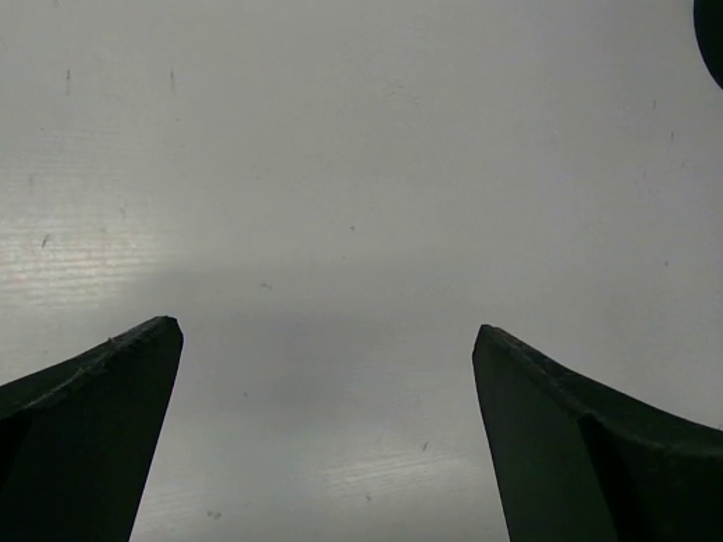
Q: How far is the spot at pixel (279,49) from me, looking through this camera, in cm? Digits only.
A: 39.0
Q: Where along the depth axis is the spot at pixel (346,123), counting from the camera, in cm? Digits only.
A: 40.7
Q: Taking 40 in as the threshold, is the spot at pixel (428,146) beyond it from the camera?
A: No.
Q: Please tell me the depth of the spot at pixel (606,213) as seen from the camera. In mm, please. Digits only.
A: 497
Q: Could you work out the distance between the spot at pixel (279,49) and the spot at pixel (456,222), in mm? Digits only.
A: 187
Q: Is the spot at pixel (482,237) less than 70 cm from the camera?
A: Yes.
